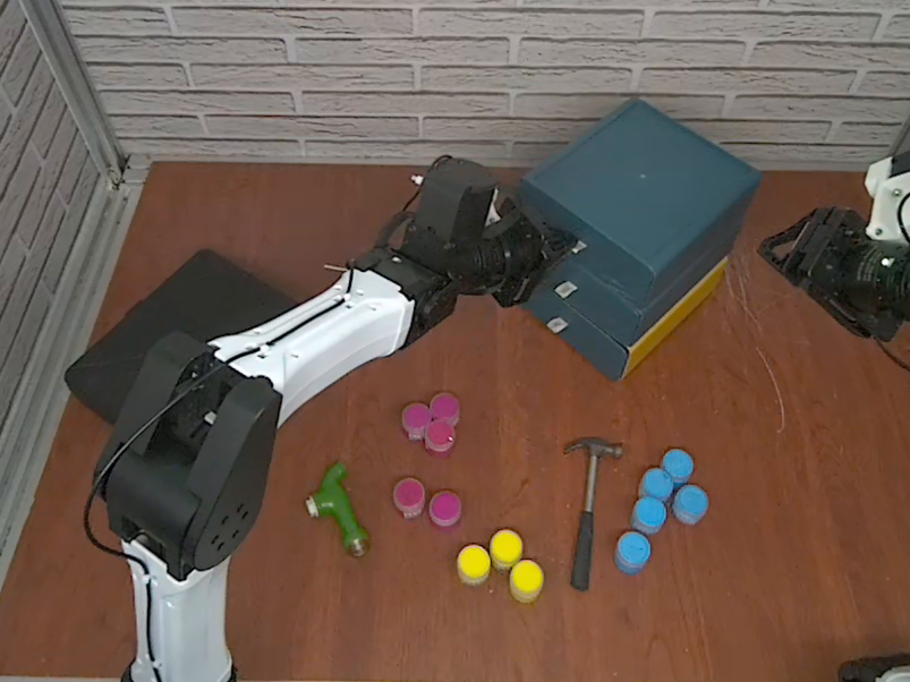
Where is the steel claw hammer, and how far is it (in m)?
(594, 448), 0.934 m
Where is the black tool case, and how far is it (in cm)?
(159, 310), 101.3 cm
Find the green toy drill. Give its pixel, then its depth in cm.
(332, 501), 88.8 cm
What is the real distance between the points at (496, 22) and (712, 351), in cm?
50.9
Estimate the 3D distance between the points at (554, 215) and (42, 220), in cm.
68.4
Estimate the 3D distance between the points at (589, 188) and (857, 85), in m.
0.51
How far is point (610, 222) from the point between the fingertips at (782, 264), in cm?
19.3
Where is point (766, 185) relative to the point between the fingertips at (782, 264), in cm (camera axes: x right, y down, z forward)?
5.8, -8.5, 19.5
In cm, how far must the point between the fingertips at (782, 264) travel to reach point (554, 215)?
24.2
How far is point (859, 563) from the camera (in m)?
0.87
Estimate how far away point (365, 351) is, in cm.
62.9
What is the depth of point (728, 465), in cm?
94.0
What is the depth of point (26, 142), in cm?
104.0
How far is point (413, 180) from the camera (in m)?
0.71
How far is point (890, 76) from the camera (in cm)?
114.7
